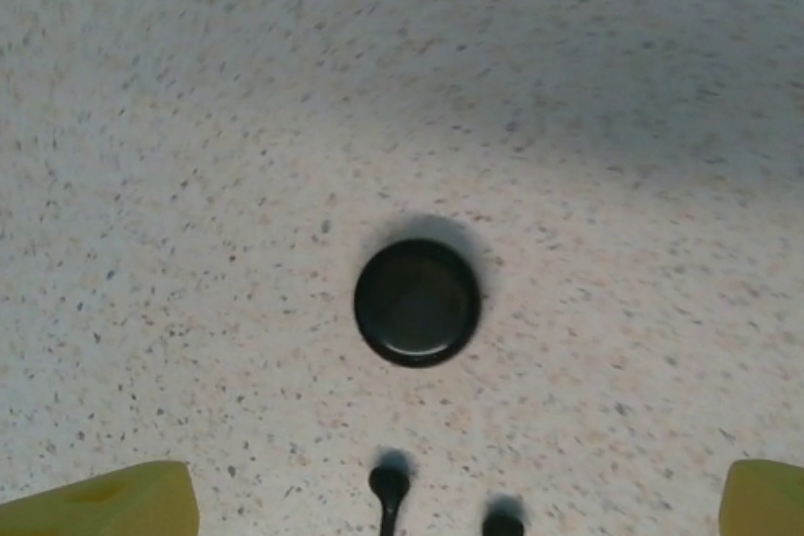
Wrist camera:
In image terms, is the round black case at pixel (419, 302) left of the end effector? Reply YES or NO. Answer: YES.
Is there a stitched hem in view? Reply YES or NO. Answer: NO.
